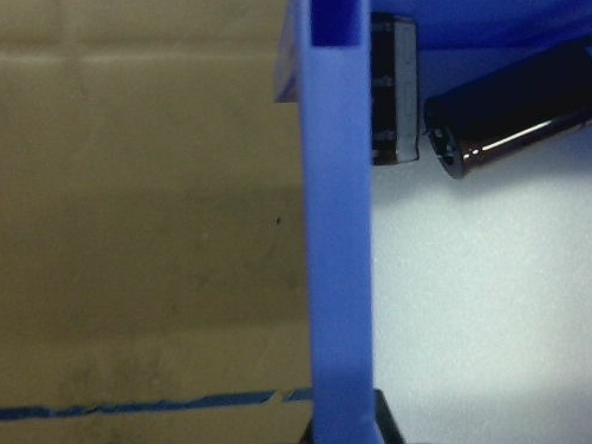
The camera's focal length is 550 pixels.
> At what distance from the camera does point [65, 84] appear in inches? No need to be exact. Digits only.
13
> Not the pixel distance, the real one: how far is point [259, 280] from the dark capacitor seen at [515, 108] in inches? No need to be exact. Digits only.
8
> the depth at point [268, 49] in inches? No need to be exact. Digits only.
13
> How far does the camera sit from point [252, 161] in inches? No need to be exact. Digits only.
14
